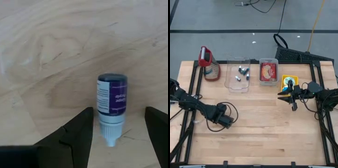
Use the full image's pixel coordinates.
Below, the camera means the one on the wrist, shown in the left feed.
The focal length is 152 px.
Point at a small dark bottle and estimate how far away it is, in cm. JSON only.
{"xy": [111, 105], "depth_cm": 9.7}
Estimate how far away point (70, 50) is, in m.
0.106
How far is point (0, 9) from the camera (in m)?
0.102
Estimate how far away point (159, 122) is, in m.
0.084
